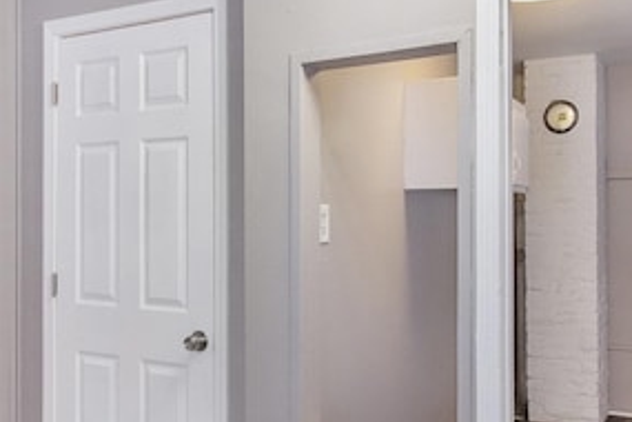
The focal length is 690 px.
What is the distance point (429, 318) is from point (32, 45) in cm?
215

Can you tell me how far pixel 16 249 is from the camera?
2936 mm

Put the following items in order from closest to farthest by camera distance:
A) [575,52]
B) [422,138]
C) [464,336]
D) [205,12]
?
[464,336], [205,12], [422,138], [575,52]

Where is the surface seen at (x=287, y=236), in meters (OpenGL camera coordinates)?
(-0.09, -0.08, -2.17)

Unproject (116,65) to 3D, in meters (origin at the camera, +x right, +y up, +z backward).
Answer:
(-0.77, 0.56, -2.68)

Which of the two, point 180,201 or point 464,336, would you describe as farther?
point 180,201

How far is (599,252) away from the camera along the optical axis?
14.4 feet

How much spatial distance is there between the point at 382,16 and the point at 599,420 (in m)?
3.33

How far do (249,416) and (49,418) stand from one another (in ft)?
3.52

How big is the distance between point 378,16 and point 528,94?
2.78 meters

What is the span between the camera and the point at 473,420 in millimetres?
1858

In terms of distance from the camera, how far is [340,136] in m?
2.91

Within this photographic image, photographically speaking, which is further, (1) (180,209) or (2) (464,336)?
(1) (180,209)

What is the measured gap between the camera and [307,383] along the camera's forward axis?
216 centimetres

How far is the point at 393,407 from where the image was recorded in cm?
315

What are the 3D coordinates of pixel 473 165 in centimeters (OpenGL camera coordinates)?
(43, 12, -186)

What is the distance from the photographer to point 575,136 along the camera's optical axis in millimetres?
4369

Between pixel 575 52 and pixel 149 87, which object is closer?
pixel 149 87

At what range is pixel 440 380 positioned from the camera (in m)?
3.24

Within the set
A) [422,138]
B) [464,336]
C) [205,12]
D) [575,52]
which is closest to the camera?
[464,336]

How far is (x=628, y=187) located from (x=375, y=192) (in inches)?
90.2

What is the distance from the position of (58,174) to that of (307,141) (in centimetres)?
122

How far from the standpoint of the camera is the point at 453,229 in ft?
10.7
